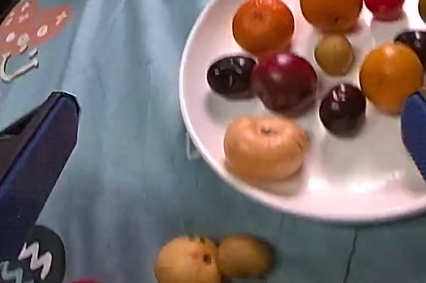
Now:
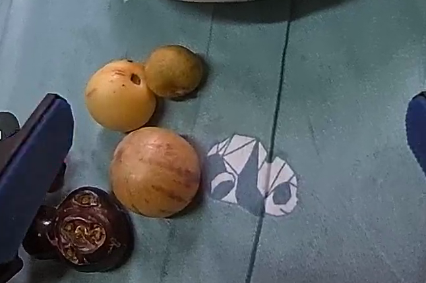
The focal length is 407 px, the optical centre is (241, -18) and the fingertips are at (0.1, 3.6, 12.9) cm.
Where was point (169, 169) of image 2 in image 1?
out of view
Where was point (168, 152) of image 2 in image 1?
out of view
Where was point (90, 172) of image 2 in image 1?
out of view
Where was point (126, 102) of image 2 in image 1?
[199, 282]
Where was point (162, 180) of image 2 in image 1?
out of view
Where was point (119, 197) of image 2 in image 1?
out of view
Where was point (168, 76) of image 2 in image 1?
[240, 264]
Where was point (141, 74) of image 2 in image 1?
[213, 255]
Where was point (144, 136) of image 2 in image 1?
out of view
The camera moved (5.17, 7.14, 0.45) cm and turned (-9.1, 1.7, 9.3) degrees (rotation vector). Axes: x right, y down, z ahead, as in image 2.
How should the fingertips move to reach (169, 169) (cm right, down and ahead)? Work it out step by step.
In image 1: out of view, so can't triangulate
Estimated depth ≈ 15.2 cm
Right of the camera ≈ -3.0 cm
Down from the camera ≈ 7.7 cm
From the fingertips = (right, down, depth) − fingertips = (-3.0, 7.7, 15.2) − (0.1, 3.6, 12.9) = (-3.1, 4.1, 2.3) cm
Would closing now pinch that exact spot? no
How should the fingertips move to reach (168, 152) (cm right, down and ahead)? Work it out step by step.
In image 1: out of view, so can't triangulate
Estimated depth ≈ 15.7 cm
Right of the camera ≈ -3.1 cm
Down from the camera ≈ 7.1 cm
From the fingertips = (right, down, depth) − fingertips = (-3.1, 7.1, 15.7) − (0.1, 3.6, 12.9) = (-3.2, 3.5, 2.8) cm
Would closing now pinch that exact spot? no
